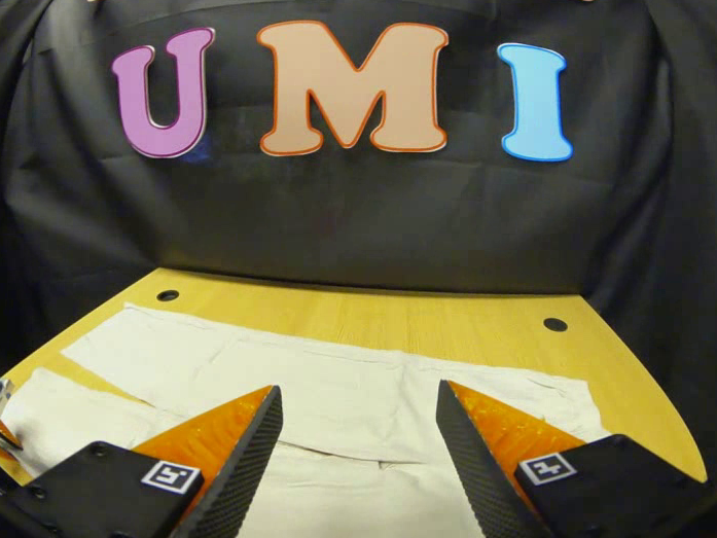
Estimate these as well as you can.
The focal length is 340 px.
**Question:** I'd like the distance from the camera to the spot at (368, 165). Answer in metres. Tell me briefly.
**Answer:** The depth at the spot at (368, 165) is 0.567 meters.

**Question:** What's nearer the camera in this picture, the spot at (589, 211) or the spot at (243, 388)? Answer in a sentence.
**Answer:** Of the spot at (589, 211) and the spot at (243, 388), the lower depth value goes to the spot at (243, 388).

**Question:** Which is farther out, the spot at (468, 463) or the spot at (258, 166)? Answer in a sentence.
**Answer:** Between the spot at (468, 463) and the spot at (258, 166), the one lying at greater depth is the spot at (258, 166).

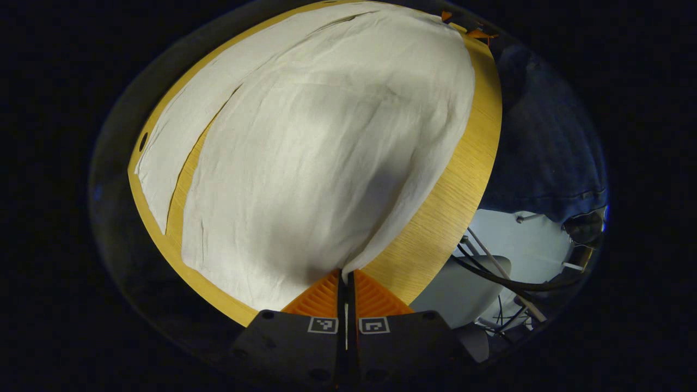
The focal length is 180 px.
**Question:** I'd like the distance from the camera to the spot at (280, 264). Answer in metres. Tell me briefly.
**Answer:** The depth at the spot at (280, 264) is 0.141 meters.

**Question:** What's nearer the camera in this picture, the spot at (487, 149) or the spot at (445, 295)? Answer in a sentence.
**Answer:** Of the spot at (487, 149) and the spot at (445, 295), the lower depth value goes to the spot at (487, 149).

